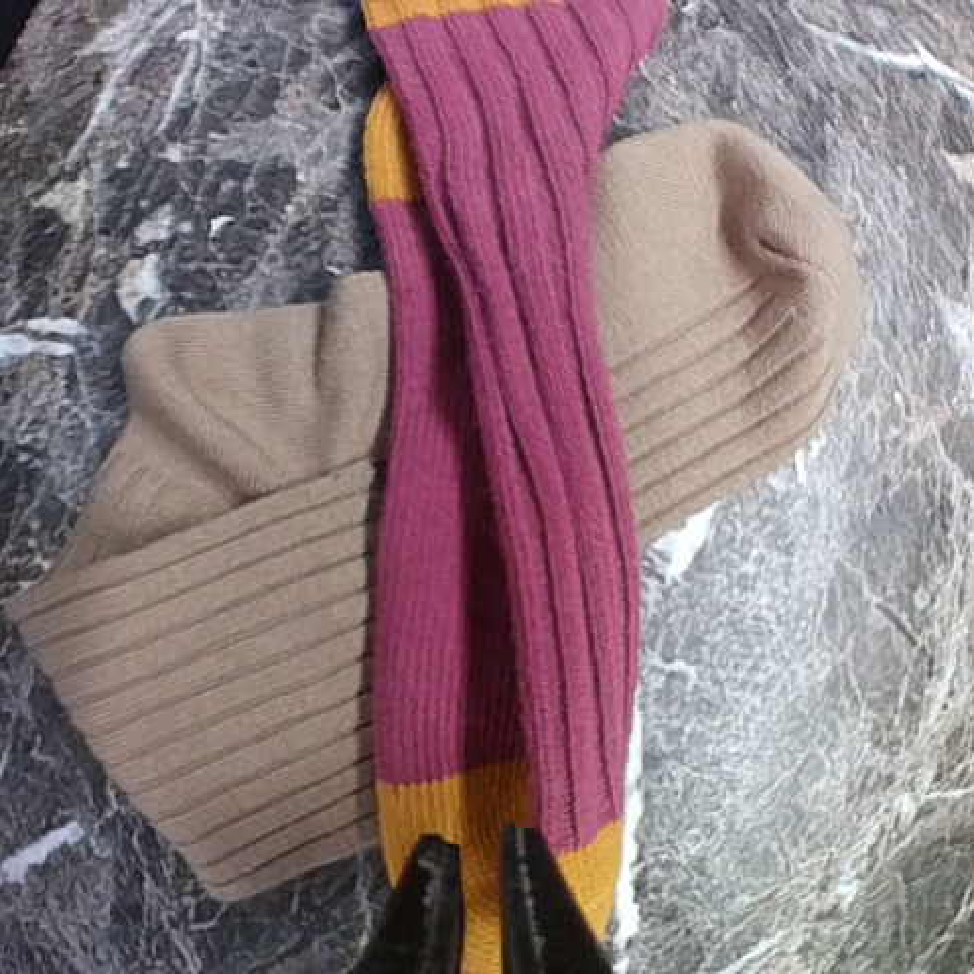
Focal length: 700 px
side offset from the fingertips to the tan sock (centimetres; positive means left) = 5.2
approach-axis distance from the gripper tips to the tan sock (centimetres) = 3.6
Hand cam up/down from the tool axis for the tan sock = up
